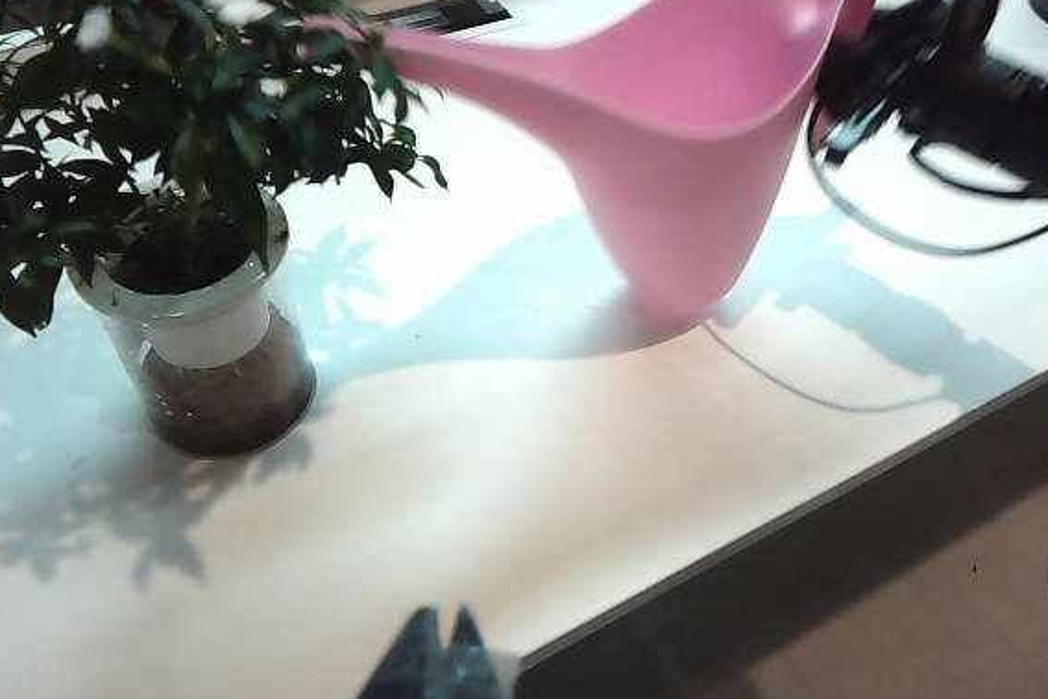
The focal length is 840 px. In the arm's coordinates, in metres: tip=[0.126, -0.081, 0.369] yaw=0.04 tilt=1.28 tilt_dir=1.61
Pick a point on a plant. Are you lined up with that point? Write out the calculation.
Plant: pixel (93, 122)
Spot straight below the gripper: below the picture
Offset right in the picture: about -0.162 m
Offset up in the picture: about 0.240 m
Picture right, in the arm's axes = (cos(yaw), sin(yaw)) = (cos(0.04), sin(0.04)) = (0.999, 0.040)
Picture up, in the arm's axes = (-sin(yaw), cos(yaw)) = (-0.040, 0.999)
Move = offset right * picture right + offset up * picture up = -0.162 * (0.999, 0.040) + 0.240 * (-0.040, 0.999) = (-0.171, 0.233) m
Goal = tip + move = (0.126, -0.081) + (-0.171, 0.233) = (-0.045, 0.152) m
Distance to move = sqrt((-0.171)^2 + 0.233^2) = 0.289 m
Lined up (within 0.02 m)? 0.289 >= 0.02, so no
